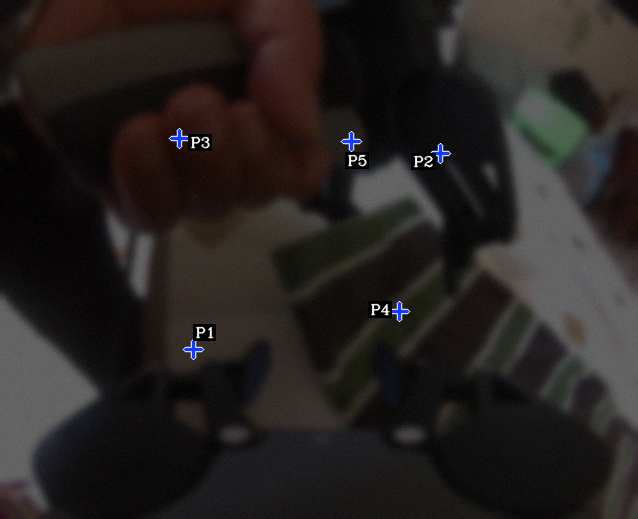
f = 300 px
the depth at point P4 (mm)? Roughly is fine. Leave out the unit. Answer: 190
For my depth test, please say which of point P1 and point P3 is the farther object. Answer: point P1
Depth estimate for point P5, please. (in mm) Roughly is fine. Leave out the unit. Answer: 111
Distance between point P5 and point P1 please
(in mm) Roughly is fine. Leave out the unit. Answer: 130
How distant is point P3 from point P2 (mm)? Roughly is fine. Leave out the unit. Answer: 105
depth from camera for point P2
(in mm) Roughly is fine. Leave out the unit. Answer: 115
